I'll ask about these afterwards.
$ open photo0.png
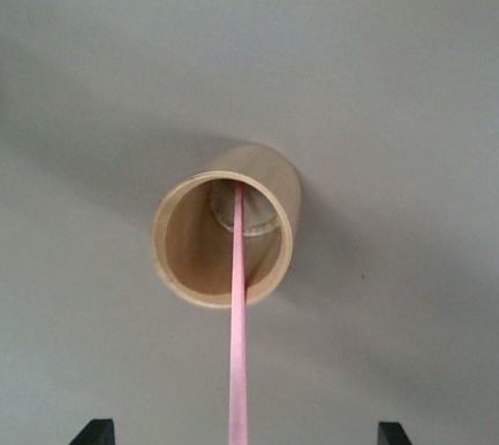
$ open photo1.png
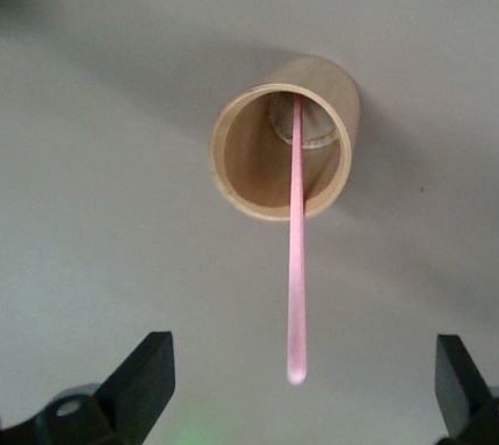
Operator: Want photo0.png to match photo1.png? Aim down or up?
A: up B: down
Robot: B: down
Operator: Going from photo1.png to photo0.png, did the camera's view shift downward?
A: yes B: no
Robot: B: no
